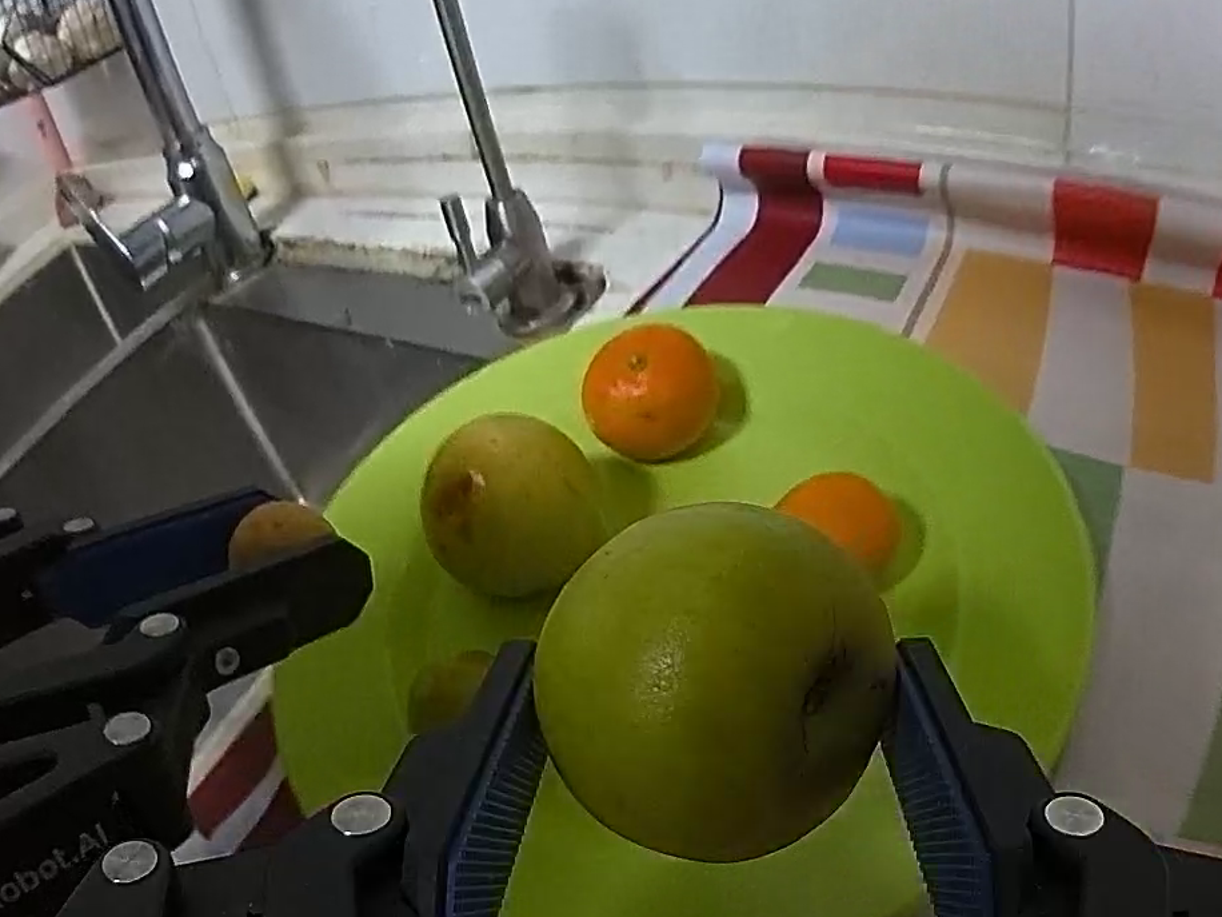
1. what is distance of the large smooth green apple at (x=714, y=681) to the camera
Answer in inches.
3.5 in.
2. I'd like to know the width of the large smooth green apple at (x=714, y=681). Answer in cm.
4.5 cm.
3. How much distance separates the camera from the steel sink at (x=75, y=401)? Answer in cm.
41.7 cm.
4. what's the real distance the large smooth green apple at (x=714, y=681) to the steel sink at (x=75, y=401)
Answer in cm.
53.3 cm.
